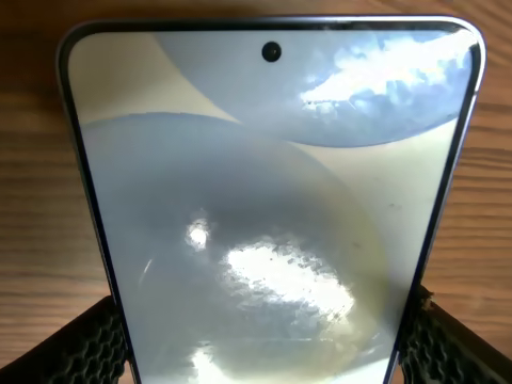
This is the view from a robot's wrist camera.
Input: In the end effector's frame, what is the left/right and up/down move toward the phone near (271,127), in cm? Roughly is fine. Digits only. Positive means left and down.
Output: (-1, -5)
